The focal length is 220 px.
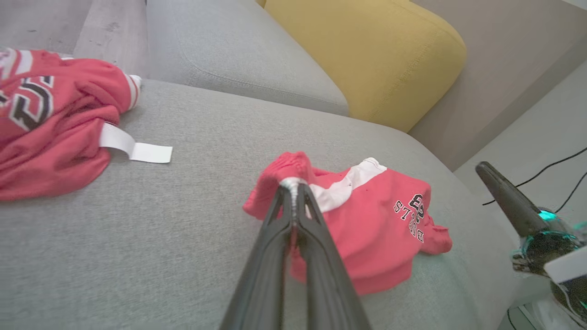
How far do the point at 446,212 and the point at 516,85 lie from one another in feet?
2.07

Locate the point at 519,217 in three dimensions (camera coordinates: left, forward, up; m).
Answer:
(-0.246, 0.233, -0.048)

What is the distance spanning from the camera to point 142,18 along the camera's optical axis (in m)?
1.28

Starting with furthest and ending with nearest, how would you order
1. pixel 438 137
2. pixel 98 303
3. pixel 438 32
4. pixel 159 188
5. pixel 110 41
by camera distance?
pixel 110 41 > pixel 438 137 > pixel 438 32 > pixel 159 188 > pixel 98 303

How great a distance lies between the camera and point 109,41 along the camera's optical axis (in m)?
0.99

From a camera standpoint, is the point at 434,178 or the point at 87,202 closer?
the point at 87,202

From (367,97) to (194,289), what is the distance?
2.599ft

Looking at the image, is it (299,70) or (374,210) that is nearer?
(374,210)

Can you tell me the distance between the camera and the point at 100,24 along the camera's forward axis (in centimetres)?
105.3

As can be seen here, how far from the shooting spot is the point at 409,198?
295 millimetres

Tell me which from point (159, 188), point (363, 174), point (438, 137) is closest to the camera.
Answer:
point (159, 188)

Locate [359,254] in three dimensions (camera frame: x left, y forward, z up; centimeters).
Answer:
(-5.3, 17.9, -6.5)

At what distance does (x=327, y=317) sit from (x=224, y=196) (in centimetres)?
18.7

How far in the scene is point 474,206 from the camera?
53.7 centimetres

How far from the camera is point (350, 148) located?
41.4 centimetres

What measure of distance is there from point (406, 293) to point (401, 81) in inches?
26.36

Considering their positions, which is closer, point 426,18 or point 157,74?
point 157,74

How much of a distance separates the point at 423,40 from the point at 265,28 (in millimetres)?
543

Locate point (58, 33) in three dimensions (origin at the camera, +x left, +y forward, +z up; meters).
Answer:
(1.000, 0.876, 0.601)

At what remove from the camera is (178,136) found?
252mm

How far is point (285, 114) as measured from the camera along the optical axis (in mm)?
411

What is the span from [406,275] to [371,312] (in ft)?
0.17

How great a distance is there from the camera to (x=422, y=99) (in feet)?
2.63
